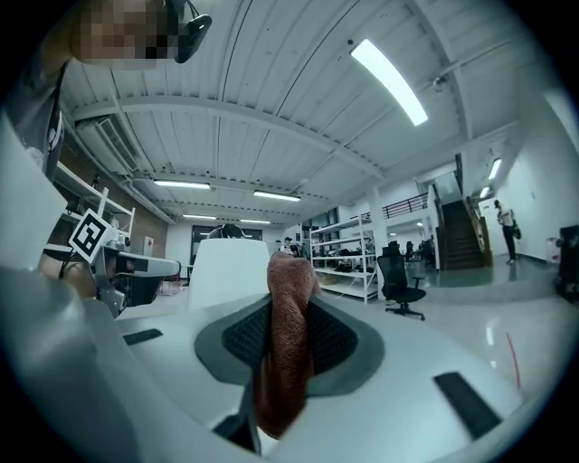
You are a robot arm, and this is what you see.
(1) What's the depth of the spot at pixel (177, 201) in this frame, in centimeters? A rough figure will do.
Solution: The camera is separated from the spot at pixel (177, 201) by 389 centimeters.
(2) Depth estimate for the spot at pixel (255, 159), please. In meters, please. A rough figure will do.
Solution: The distance between the lens and the spot at pixel (255, 159) is 2.45 meters.
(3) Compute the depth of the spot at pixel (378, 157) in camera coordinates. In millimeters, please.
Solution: The camera sees the spot at pixel (378, 157) at a depth of 2270 millimeters.
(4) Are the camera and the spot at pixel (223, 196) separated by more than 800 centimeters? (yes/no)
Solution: no
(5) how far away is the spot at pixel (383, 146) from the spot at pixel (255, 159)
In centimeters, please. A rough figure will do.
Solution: A straight line from the spot at pixel (255, 159) to the spot at pixel (383, 146) would be 238 centimeters long.
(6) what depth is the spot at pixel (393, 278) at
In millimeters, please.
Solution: From the lens, the spot at pixel (393, 278) is about 1779 millimeters away.
